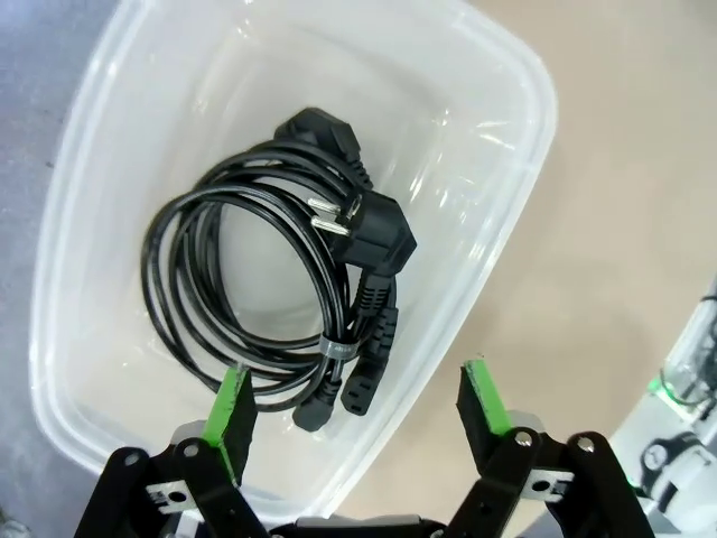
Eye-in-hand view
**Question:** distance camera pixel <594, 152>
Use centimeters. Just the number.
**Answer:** 28.3

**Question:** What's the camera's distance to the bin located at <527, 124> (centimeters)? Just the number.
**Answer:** 16.8

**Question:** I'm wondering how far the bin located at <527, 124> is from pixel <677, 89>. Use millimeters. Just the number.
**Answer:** 264

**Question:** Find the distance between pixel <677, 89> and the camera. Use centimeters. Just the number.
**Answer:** 26.6

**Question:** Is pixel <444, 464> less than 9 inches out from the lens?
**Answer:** no

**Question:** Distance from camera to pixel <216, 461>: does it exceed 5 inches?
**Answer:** no

